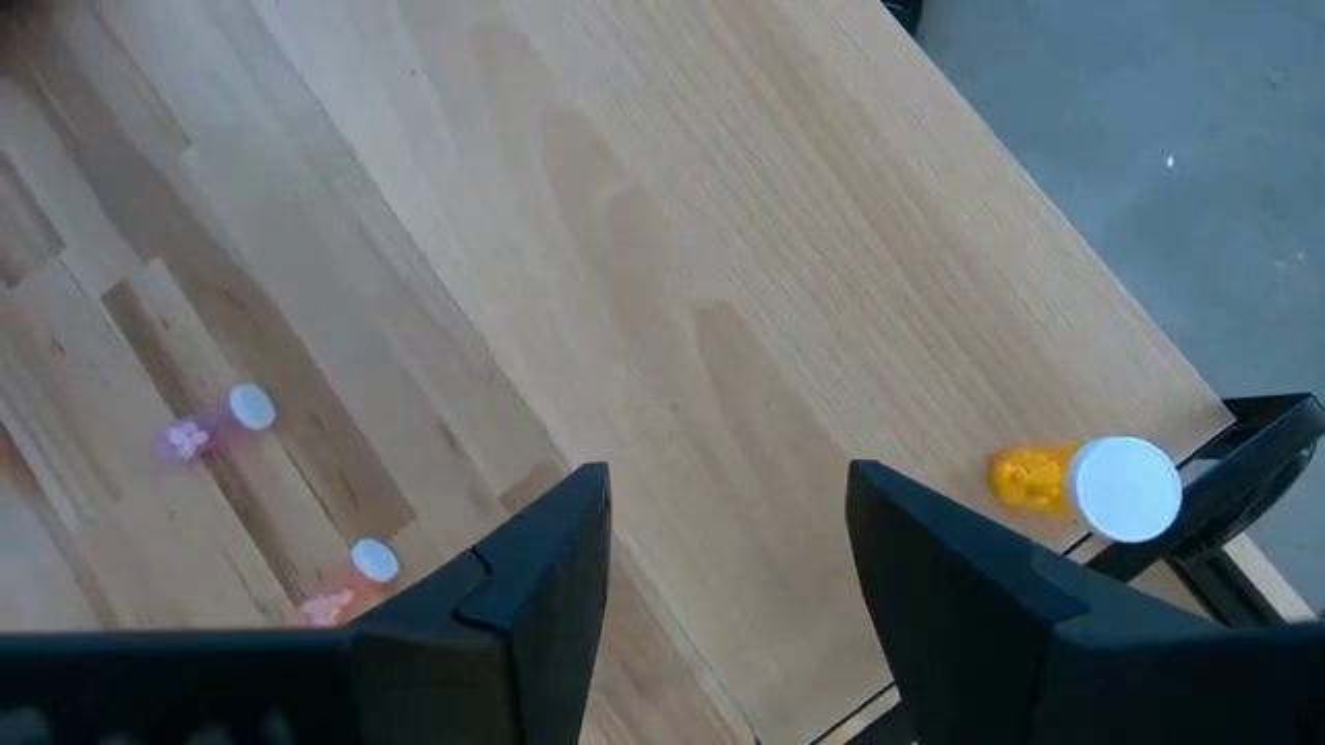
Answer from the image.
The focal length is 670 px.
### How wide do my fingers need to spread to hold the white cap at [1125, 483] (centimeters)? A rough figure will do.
3 cm.

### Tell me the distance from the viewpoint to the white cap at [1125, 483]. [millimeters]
169 mm.

